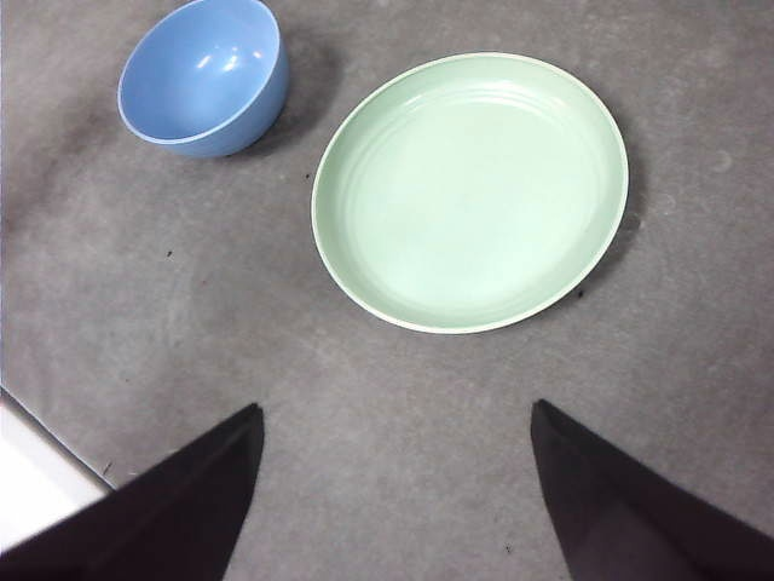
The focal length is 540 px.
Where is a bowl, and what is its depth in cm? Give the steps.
Location: (203, 75)
Opposite edges: (120, 78), (288, 78)
Size in the image = 288 − 120 = 168 px
Real size ≈ 13.4 cm
Depth = focal length × real size / size in the image = 540 × 13.4 / 168 = 43.1 cm
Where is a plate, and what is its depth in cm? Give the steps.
Location: (471, 193)
Opposite edges: (312, 193), (627, 193)
Size in the image = 627 − 312 = 315 px
Real size ≈ 19.8 cm
Depth = focal length × real size / size in the image = 540 × 19.8 / 315 = 33.9 cm
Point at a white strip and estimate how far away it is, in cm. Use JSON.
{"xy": [30, 485], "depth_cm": 38.1}
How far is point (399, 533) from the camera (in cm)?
30.7
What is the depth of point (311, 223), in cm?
39.7
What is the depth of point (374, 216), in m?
0.377
